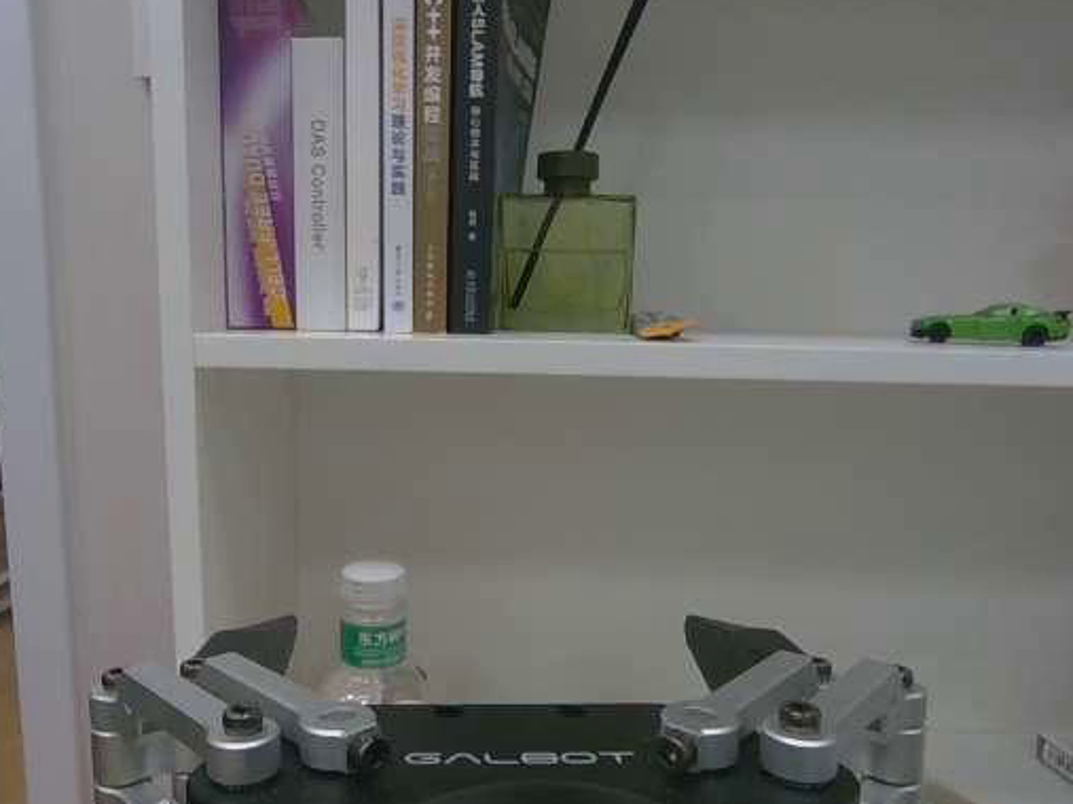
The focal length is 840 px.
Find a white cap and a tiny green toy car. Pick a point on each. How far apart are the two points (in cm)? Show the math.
White cap: pixel (373, 582), depth ≈ 49.8 cm
Tiny green toy car: pixel (1008, 322), depth ≈ 49.1 cm
Difference in the image plane ≈ 40.7 cm
Depth difference = 49.8 - 49.1 = 0.7 cm
Total distance = √(difference in the image plane² + depth difference²) = √(40.7² + 0.7²) = 40.7 cm
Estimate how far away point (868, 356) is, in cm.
44.3
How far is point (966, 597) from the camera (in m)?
0.711
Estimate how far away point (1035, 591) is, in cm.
70.8
